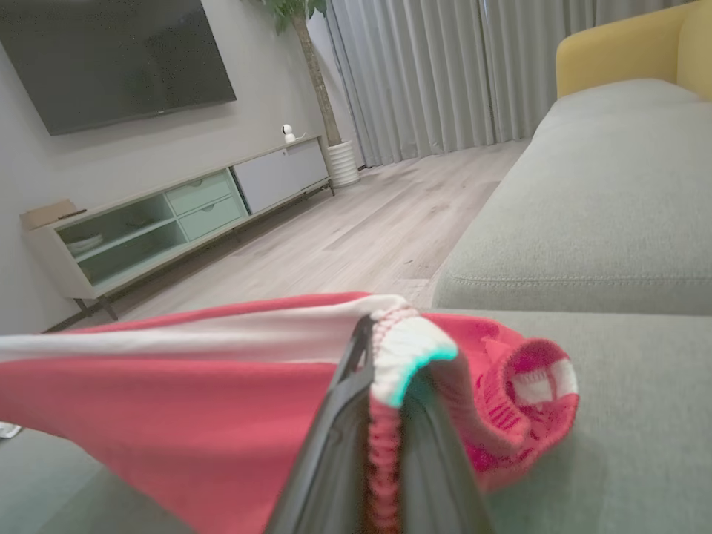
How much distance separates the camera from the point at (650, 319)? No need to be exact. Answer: About 0.3 meters.
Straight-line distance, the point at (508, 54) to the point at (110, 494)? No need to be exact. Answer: ~3.7 meters
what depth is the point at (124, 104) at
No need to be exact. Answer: 2.1 meters.
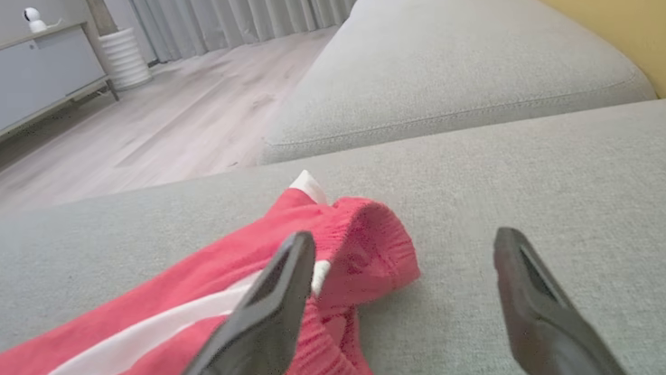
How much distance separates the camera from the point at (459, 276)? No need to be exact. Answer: About 0.2 meters.
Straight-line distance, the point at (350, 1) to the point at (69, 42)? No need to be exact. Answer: ~1.9 meters
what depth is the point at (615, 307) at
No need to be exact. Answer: 0.2 meters.
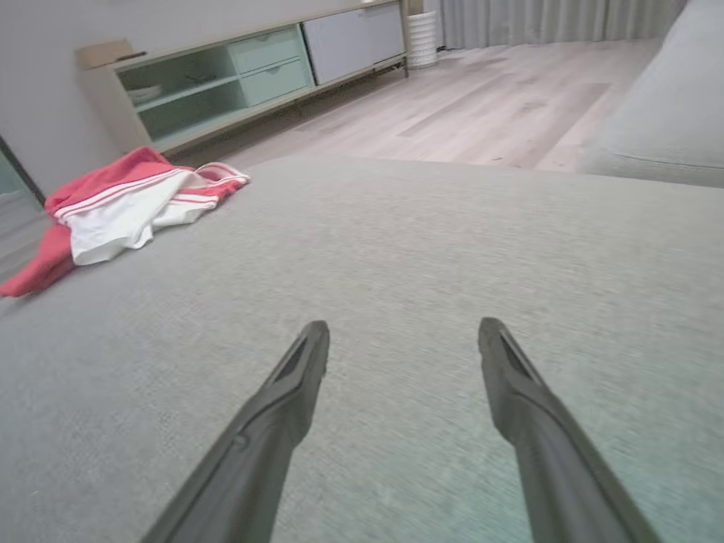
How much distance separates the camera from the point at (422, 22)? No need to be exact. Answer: About 2.9 meters.
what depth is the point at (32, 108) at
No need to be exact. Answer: 1.7 meters.
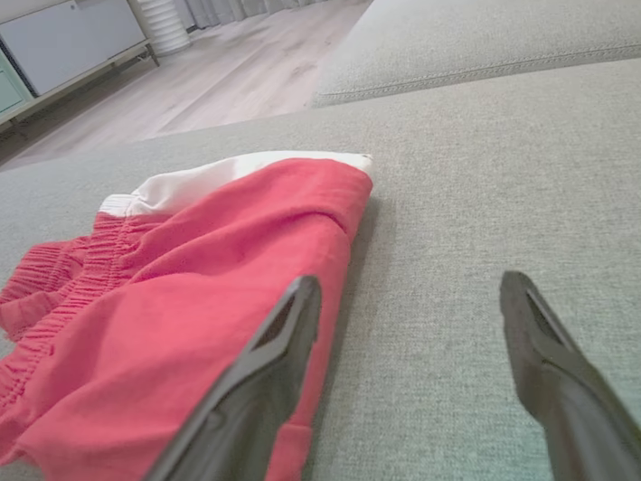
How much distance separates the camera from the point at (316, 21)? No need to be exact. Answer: About 2.9 meters.
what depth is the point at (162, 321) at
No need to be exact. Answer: 0.2 meters.
